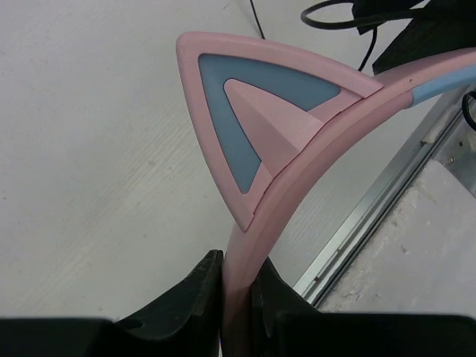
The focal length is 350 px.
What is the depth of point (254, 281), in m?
0.105
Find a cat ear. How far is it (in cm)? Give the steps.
Location: (261, 96)
Edges: (184, 34), (303, 148)
Span in pixels = √((303 - 184)² + (148 - 34)²) = 165 px
True span ≈ 4.0 cm
Depth = focal length · true span / span in pixels = 350 · 4.0 / 165 = 8.5 cm
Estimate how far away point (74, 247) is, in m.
0.351
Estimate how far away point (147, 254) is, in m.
0.367
